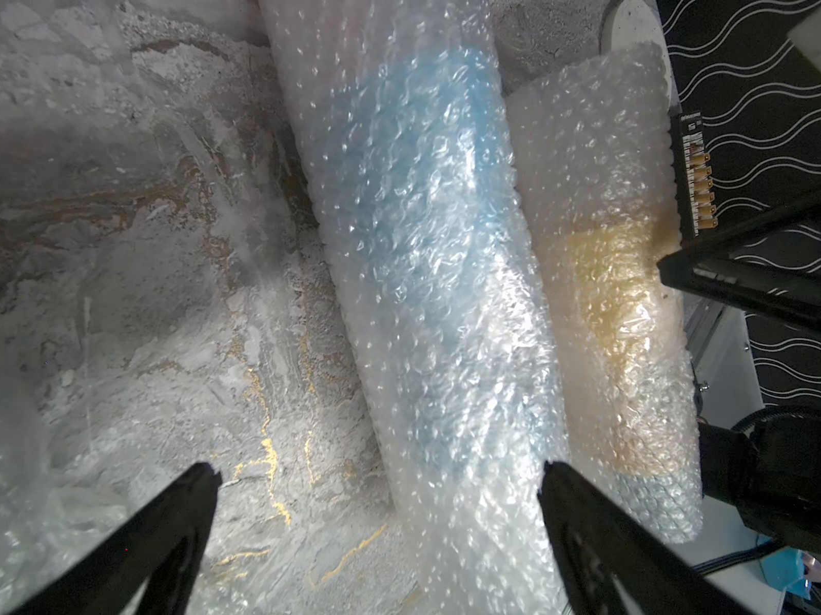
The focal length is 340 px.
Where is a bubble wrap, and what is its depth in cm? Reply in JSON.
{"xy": [388, 73], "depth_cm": 12.9}
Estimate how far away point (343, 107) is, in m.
0.134
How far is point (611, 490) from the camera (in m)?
0.257
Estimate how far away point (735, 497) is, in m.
0.300
